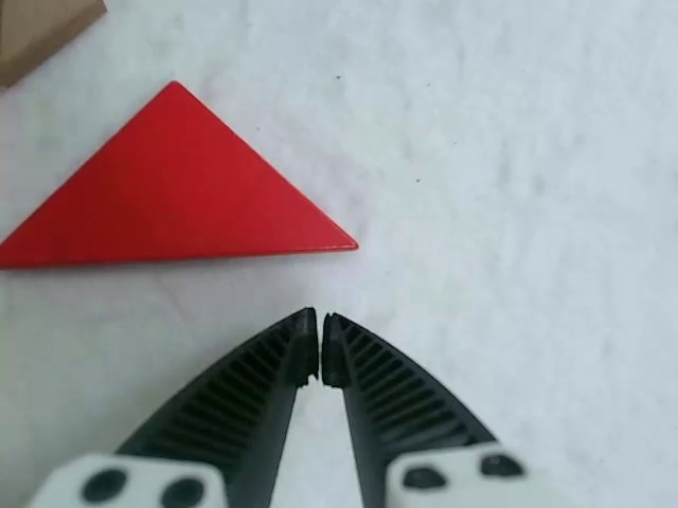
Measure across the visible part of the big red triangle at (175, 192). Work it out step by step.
True span ≈ 4.8 cm
Edge pixels: (169, 83), (179, 259)
Span in pixels = √((179 - 169)² + (259 - 83)²) = 176 px
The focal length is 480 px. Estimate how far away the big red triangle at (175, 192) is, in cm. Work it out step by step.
Distance = focal length · true span / span in pixels = 480 · 4.8 / 176 = 13.1 cm
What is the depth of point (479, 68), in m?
0.153
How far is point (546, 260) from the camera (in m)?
0.151
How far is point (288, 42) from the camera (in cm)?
14.4
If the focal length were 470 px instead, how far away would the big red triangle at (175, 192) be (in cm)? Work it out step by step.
Distance = focal length · true span / span in pixels = 470 · 4.8 / 176 = 12.8 cm
